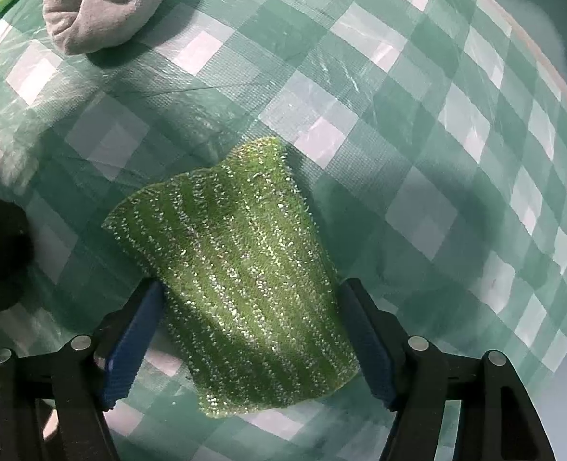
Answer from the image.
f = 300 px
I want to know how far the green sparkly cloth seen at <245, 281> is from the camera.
About 10.4 cm from the camera.
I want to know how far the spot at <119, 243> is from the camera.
About 9.9 cm from the camera.
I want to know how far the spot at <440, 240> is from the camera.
About 11.6 cm from the camera.
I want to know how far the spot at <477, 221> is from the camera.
About 11.8 cm from the camera.
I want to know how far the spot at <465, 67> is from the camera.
About 11.3 cm from the camera.
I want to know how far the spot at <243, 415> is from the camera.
About 11.0 cm from the camera.
